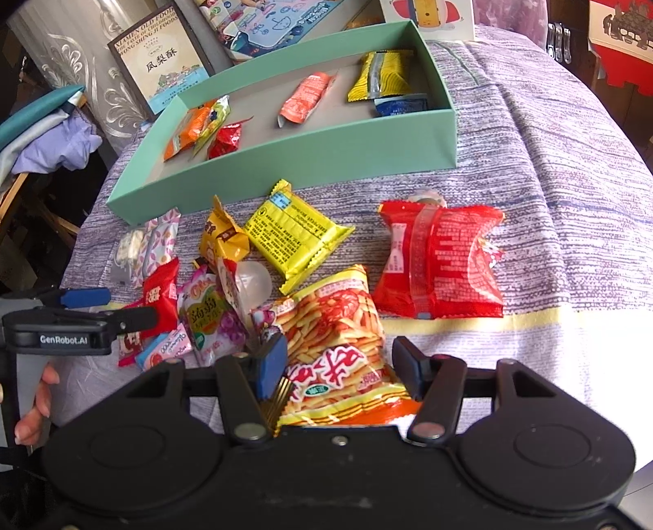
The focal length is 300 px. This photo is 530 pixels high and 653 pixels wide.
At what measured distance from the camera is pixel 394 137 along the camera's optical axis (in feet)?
0.671

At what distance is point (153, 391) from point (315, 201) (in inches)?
8.11

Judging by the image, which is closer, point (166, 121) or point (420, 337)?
point (420, 337)

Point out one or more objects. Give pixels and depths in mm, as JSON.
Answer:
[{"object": "yellow snack pack", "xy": [294, 232], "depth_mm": 216}, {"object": "counter", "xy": [551, 204], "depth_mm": 181}, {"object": "large red pack", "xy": [441, 261], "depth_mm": 156}]

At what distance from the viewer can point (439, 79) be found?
20.4cm

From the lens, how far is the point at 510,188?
0.195m

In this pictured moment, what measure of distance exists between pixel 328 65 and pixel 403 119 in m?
0.255

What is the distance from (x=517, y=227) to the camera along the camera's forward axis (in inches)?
7.14

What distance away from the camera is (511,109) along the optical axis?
0.234m

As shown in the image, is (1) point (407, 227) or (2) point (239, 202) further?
(2) point (239, 202)

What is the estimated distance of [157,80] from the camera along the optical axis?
1.493 ft

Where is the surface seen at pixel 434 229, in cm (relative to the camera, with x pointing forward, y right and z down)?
(16.4, 5.4, -2.2)

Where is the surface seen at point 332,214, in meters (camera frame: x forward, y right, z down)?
(0.239, -0.004, -0.043)

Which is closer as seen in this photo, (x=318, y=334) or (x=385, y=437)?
(x=385, y=437)

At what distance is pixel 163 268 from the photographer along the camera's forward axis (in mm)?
254

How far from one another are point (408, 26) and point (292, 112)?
0.199 metres

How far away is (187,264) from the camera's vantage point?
0.265 meters

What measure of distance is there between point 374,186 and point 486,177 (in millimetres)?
92
